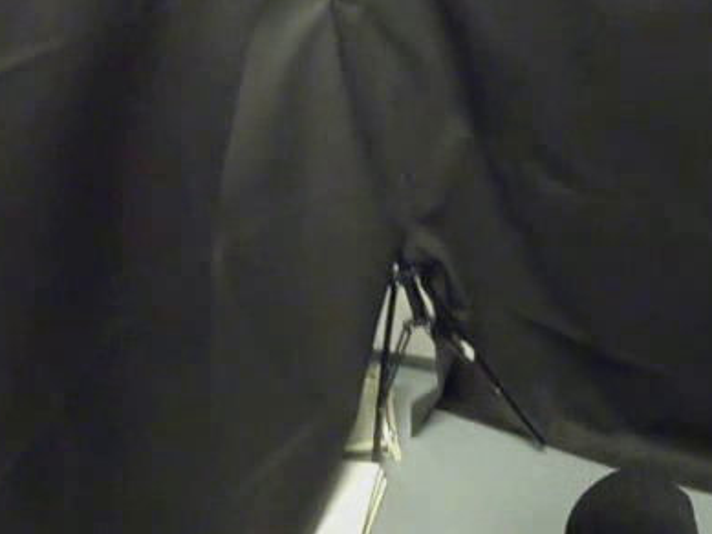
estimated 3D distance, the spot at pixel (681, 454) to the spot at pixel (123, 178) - 42.6 inches
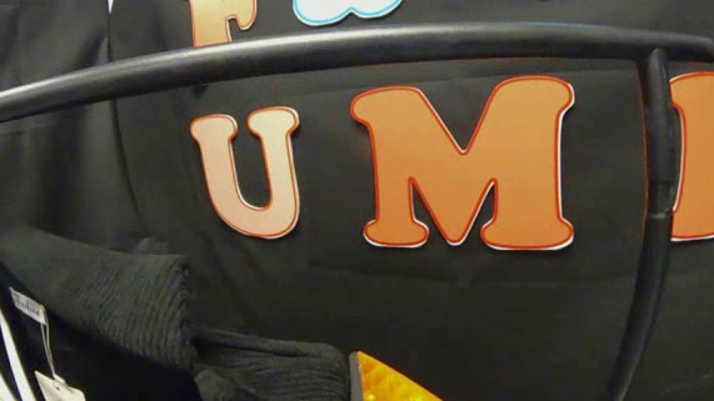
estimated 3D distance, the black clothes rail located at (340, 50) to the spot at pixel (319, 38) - 0.4 inches
